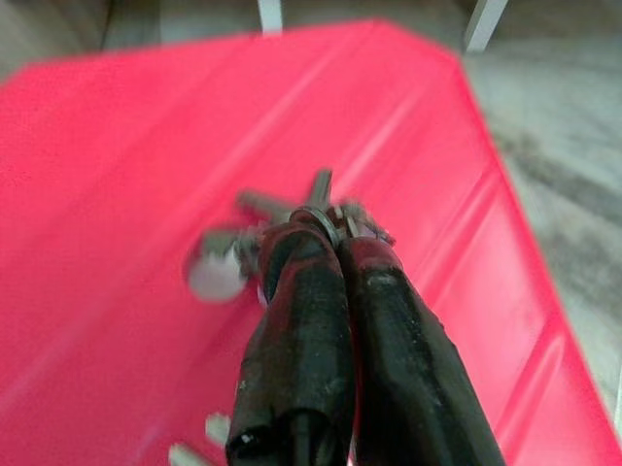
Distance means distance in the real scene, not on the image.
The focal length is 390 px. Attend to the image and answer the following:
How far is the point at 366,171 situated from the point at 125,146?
11.1cm

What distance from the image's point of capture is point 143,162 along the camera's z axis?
17.6 cm

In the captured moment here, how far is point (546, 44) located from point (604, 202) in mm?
400

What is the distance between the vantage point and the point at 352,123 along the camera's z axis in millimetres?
187

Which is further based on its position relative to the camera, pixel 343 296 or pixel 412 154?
pixel 412 154

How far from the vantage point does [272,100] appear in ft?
0.63

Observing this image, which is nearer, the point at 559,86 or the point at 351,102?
the point at 351,102

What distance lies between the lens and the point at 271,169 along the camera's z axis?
0.17 metres

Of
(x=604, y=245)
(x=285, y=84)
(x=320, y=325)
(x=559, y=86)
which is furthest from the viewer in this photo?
(x=559, y=86)

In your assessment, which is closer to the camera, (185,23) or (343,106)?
(343,106)

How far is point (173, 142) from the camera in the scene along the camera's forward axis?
180 millimetres

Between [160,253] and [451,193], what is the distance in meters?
0.13

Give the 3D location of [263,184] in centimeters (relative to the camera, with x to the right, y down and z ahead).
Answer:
(-1.7, -1.8, 17.0)

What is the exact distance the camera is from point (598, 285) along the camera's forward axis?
1.868 ft

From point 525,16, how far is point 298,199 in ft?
3.09

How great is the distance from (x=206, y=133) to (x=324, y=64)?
0.07 m

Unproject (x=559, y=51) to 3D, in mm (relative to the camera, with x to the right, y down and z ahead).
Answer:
(539, -368, 805)

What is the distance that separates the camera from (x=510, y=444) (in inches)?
5.09

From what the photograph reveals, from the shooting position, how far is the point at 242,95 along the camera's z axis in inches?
7.59

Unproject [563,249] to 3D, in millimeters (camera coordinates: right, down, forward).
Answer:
(402, 36, 592)

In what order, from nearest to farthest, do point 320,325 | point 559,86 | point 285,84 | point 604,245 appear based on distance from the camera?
point 320,325 < point 285,84 < point 604,245 < point 559,86

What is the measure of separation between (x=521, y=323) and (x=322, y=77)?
14.5 cm

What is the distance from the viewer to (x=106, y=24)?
852mm
